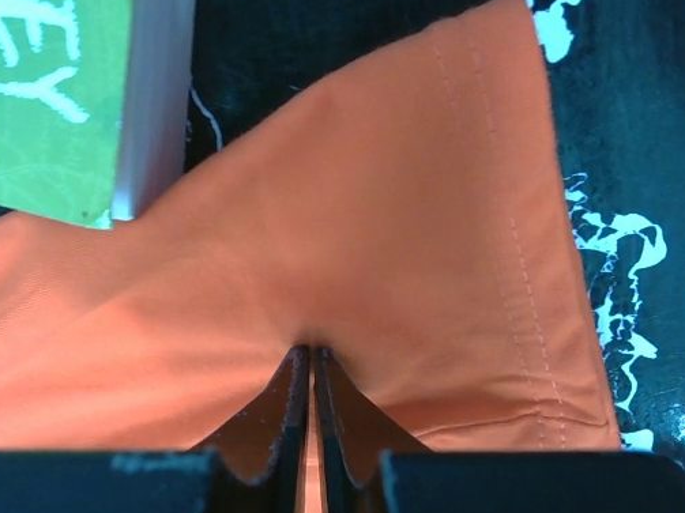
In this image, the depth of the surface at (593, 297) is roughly 0.14 meters.
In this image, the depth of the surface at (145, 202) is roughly 0.11 meters.
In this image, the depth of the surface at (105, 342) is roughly 0.14 meters.
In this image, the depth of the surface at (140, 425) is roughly 0.15 meters.
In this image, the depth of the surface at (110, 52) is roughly 0.09 meters.
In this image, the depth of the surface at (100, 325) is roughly 0.14 meters.
